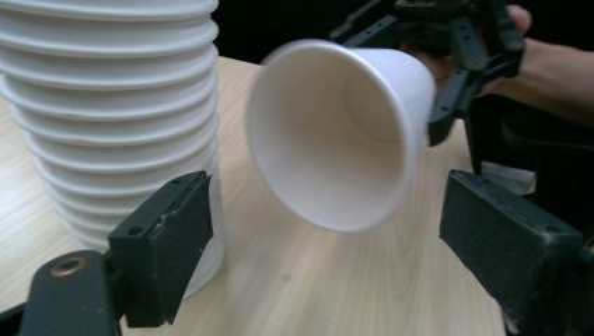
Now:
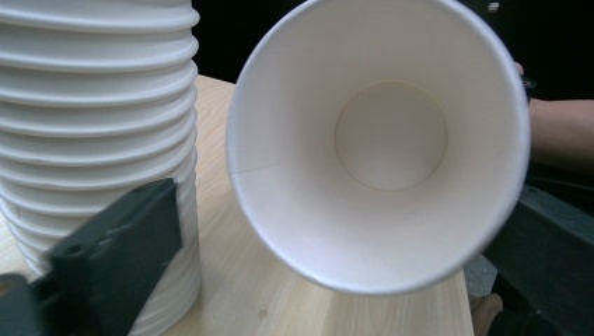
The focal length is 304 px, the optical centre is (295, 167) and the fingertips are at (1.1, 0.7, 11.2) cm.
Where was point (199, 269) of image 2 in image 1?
[224, 237]
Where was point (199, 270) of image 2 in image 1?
[224, 238]
